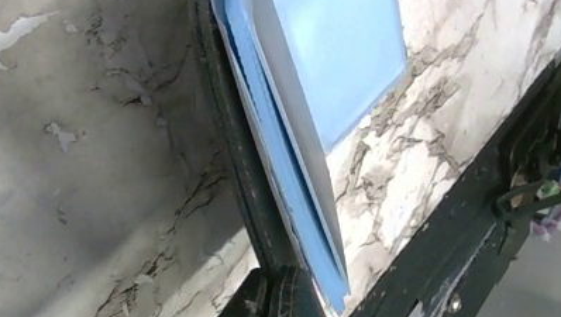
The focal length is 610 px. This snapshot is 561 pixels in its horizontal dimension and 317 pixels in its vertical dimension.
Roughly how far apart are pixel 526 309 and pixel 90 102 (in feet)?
1.58

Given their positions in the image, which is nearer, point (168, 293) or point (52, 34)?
point (52, 34)

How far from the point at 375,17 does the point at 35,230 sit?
13.0 centimetres

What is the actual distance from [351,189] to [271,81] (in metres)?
0.15

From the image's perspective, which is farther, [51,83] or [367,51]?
[367,51]

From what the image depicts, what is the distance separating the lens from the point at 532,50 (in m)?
0.40

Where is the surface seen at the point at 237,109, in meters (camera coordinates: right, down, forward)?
(-0.008, -0.009, 0.111)

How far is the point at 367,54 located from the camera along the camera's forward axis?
0.21m

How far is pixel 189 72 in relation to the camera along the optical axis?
0.577ft

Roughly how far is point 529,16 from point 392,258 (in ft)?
0.63

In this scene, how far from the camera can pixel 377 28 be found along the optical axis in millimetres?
215

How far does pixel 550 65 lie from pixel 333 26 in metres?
0.30

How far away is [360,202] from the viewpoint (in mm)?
265

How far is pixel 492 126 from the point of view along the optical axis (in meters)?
0.38

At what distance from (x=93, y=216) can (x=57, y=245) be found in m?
0.01

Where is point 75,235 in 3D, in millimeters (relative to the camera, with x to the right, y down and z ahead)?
(-52, 20, 156)

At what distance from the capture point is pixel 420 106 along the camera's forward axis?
29.3 centimetres

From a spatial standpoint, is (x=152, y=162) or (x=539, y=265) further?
(x=539, y=265)

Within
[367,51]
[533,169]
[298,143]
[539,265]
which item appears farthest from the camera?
[539,265]

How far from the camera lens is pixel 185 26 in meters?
0.17

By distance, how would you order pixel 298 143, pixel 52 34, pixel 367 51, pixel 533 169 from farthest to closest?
1. pixel 533 169
2. pixel 367 51
3. pixel 52 34
4. pixel 298 143

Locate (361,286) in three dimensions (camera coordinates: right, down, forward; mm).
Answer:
(38, 60, 282)

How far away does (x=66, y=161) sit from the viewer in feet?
0.49
